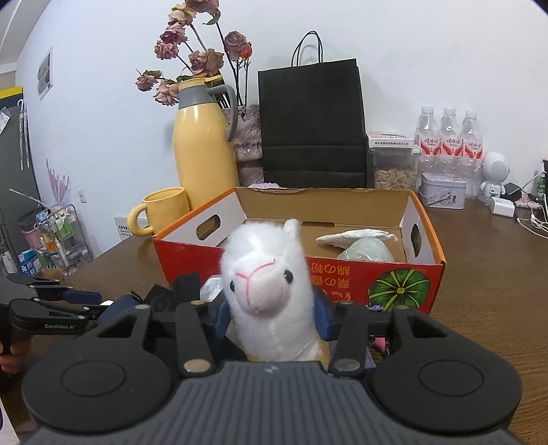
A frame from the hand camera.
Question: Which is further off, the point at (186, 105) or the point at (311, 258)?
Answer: The point at (186, 105).

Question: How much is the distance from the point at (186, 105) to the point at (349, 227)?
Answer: 41.9 centimeters.

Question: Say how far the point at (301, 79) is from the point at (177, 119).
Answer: 29.6 centimeters.

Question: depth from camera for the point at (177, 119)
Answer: 49.9 centimeters.

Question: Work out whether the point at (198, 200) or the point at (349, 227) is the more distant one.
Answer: The point at (198, 200).

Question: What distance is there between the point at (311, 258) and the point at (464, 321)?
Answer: 18.1 centimeters.

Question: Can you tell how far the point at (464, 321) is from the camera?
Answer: 19.8 centimeters.

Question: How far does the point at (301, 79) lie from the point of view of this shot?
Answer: 51.6 centimeters.

